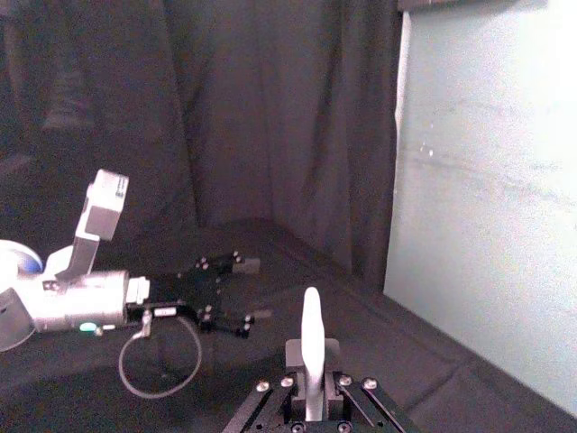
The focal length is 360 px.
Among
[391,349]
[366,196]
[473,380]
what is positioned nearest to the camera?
[473,380]

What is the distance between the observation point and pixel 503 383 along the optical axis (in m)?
0.425

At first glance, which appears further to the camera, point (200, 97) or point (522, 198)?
point (200, 97)

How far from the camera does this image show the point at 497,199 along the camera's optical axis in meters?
0.676

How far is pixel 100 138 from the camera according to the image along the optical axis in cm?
66.9

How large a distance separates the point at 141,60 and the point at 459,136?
24.77 inches

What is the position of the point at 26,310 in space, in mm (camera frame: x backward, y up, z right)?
(-331, -88, -246)

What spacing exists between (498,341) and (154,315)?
2.338ft

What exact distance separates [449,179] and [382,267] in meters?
0.301

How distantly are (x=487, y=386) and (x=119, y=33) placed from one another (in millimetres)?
777

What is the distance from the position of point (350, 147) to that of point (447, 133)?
0.681 feet

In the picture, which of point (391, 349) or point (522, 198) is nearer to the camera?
point (391, 349)

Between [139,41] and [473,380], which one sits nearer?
[473,380]

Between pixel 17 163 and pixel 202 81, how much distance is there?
368 mm

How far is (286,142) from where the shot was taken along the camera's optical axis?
2.601 feet

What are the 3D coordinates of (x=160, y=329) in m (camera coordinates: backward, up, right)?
(-0.510, -0.163, -0.183)

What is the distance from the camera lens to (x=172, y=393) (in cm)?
41.8

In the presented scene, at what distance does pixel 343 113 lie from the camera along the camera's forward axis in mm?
782

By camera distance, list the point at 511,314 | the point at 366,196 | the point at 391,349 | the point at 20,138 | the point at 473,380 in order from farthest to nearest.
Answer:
the point at 366,196 → the point at 511,314 → the point at 20,138 → the point at 391,349 → the point at 473,380

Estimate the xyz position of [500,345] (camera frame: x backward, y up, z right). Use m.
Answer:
(-0.740, -0.270, 0.447)

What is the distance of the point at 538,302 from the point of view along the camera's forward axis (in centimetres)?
65.7

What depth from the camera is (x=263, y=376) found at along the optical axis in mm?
441

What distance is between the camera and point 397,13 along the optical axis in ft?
2.352
